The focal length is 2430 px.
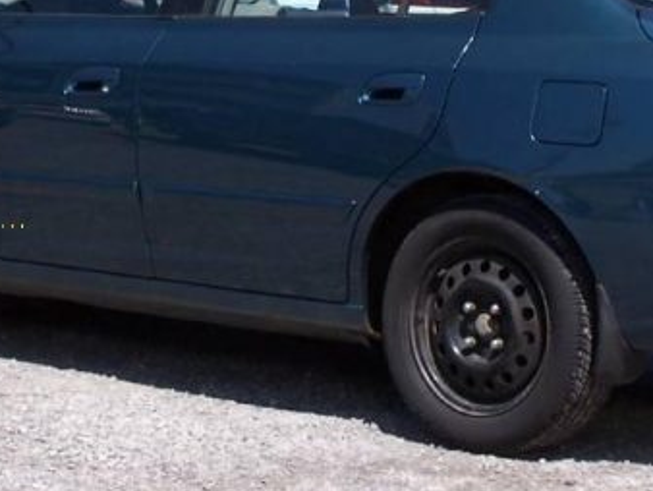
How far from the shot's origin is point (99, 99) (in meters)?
6.87

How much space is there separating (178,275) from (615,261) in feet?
4.66

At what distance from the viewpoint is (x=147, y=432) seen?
21.4 ft

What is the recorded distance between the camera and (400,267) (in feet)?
20.7

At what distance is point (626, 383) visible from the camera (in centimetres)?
656

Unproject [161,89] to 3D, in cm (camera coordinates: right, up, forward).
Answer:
(-46, 43, 675)

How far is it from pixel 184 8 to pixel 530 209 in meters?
1.33

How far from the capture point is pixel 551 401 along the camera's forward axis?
6017 mm

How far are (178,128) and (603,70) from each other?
132cm

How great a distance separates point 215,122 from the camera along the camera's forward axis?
21.7 feet

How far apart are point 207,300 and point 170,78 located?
62cm

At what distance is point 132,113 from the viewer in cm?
680

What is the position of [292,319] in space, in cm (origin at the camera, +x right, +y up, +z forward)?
(-9, -20, 660)

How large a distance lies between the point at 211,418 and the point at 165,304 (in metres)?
0.38

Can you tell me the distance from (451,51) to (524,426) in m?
0.98

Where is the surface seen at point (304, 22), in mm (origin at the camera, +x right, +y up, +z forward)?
(-61, 608, 6607)

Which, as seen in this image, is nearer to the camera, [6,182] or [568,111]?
[568,111]

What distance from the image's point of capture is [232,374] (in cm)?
732

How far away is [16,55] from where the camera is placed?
23.3ft
